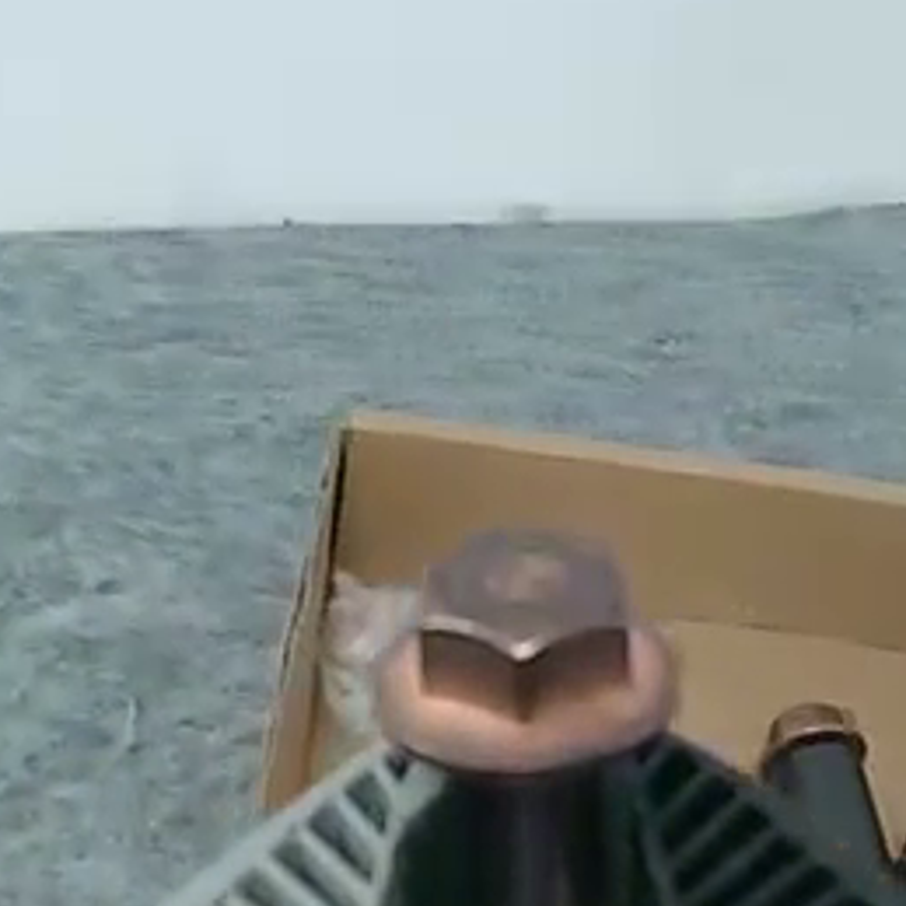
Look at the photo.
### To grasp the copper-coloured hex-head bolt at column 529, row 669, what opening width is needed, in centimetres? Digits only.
1.9

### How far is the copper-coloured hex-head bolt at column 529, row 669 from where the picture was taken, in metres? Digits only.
0.102

